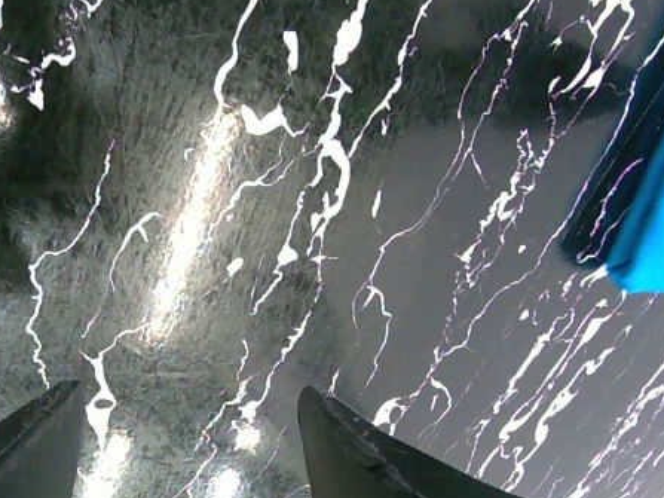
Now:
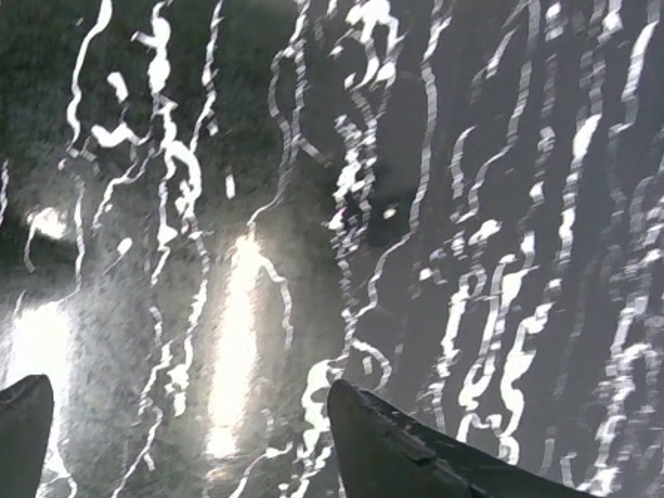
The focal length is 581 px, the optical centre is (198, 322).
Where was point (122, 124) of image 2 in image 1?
[279, 107]
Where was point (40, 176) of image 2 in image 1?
[155, 166]
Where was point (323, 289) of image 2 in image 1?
[424, 326]
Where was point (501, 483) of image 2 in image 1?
on the gripper
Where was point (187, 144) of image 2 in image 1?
[347, 145]
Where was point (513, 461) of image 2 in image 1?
[509, 484]
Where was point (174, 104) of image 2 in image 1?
[348, 89]
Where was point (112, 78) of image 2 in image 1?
[287, 37]
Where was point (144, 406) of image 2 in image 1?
[201, 443]
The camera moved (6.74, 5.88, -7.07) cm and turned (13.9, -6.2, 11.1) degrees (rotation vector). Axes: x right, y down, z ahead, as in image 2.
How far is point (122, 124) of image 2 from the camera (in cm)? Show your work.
In image 1: (279, 107)
Lens distortion: small
Corrected for the turn = (279, 107) rotated by (-13.9, 6.2, -11.1) degrees = (309, 237)
Disparity in x = 309 - 122 = 187 px
Pixels from centre = 309 - 198 = 111 px
Depth = (focal length * move right - pixels from centre * move ahead) / disparity = (581 * 6.74 - 111 * (-7.07)) / 187 = (3915.94 - (-784.77)) / 187 = 4700.71 / 187 = 25.1 cm
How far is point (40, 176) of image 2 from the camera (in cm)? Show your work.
In image 1: (155, 166)
Lens distortion: small
Corrected for the turn = (155, 166) rotated by (-13.9, 6.2, -11.1) degrees = (203, 315)
Disparity in x = 203 - 40 = 163 px
Pixels from centre = 203 - 198 = 5 px
Depth = (focal length * move right - pixels from centre * move ahead) / disparity = (581 * 6.74 - 5 * (-7.07)) / 163 = (3915.94 - (-35.35)) / 163 = 3951.29 / 163 = 24.2 cm
